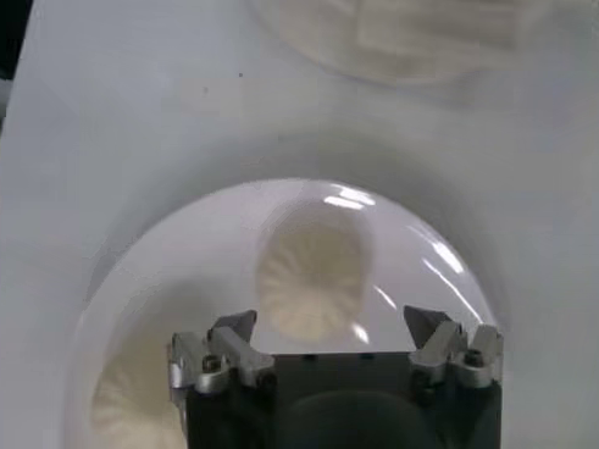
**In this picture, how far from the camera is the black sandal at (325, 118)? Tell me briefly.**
I can't tell, because I don't see any black sandal.

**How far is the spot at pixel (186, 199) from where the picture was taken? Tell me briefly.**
0.312 meters from the camera.

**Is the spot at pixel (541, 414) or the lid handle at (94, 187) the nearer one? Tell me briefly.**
I can't tell, because I don't see any lid handle.

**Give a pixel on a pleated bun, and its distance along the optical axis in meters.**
(315, 269), 0.270 meters

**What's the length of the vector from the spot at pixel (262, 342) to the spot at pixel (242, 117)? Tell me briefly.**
0.174 meters

